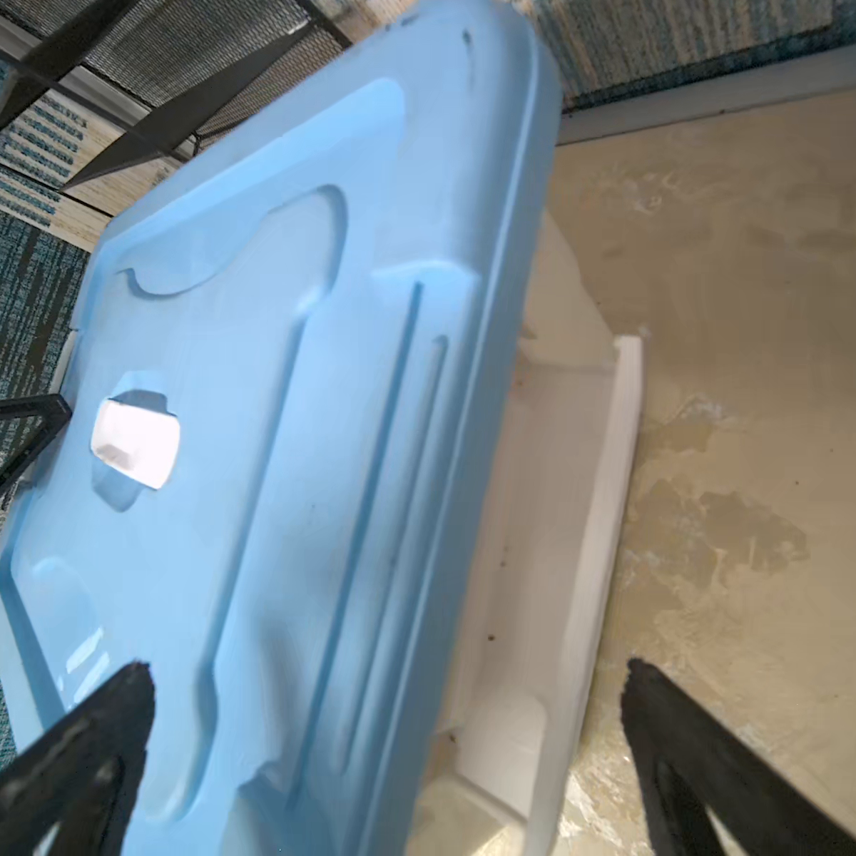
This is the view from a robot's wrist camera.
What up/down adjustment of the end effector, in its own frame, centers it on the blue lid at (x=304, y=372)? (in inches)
up: 1.7 in
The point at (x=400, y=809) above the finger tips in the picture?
no
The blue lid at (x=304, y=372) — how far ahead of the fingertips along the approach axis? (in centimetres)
5.5 cm
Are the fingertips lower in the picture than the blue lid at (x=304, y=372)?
yes
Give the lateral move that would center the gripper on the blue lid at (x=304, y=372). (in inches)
left: 0.8 in
